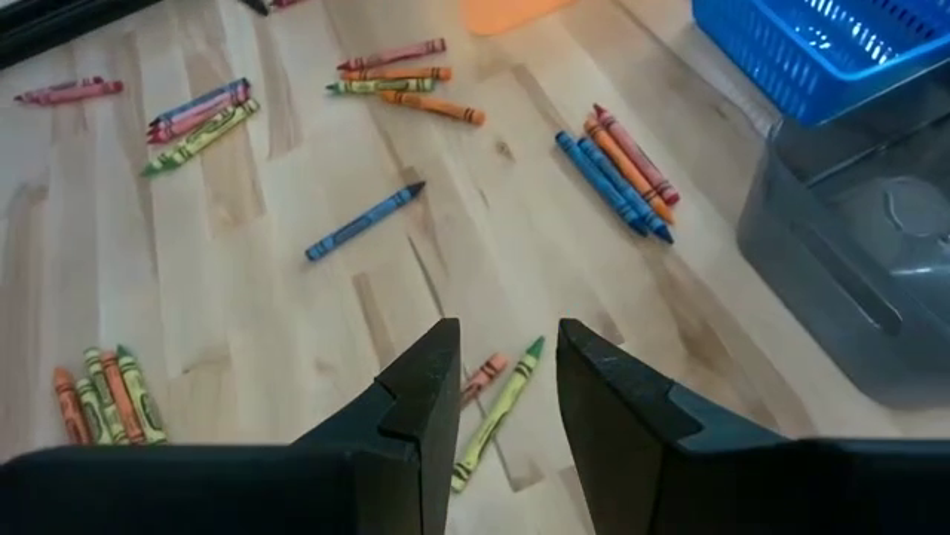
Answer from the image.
Compute the lateral displacement of the blue crayon at 407,193 from the center of the fingertips.
Answer: Left 2.2 inches.
quick one: wrist camera frame, up or down for the fingers to point at the orange wax crayon at 595,131
Answer: Up.
How far do the fingertips need to slide left or right to match up with the orange wax crayon at 595,131?
Answer: Right 2.7 inches.
How much does the wrist need to advance for the fingertips to be even with the blue crayon at 407,193?
Answer: Roughly 8.8 inches.
